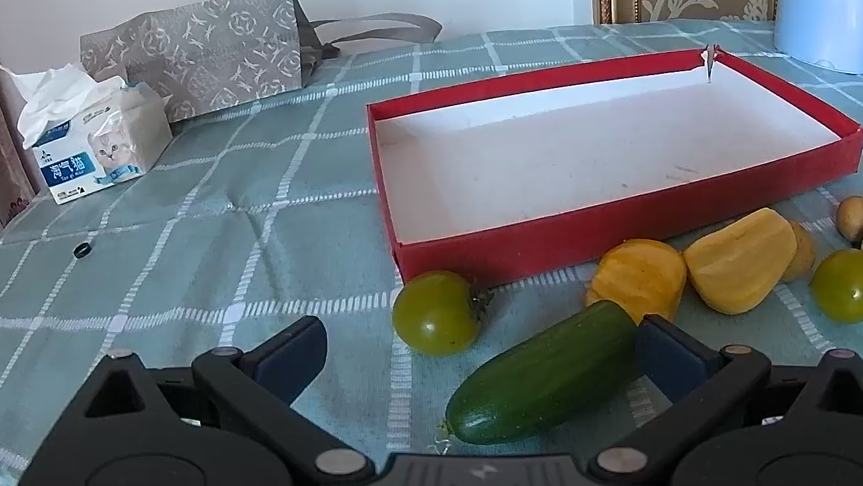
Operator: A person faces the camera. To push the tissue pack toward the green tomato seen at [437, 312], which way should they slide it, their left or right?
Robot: left
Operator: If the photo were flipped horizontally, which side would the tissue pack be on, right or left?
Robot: right
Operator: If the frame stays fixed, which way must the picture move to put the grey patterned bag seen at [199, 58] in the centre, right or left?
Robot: right
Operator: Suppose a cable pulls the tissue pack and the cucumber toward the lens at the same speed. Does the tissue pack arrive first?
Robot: no
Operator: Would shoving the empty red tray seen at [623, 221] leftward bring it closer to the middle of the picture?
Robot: yes
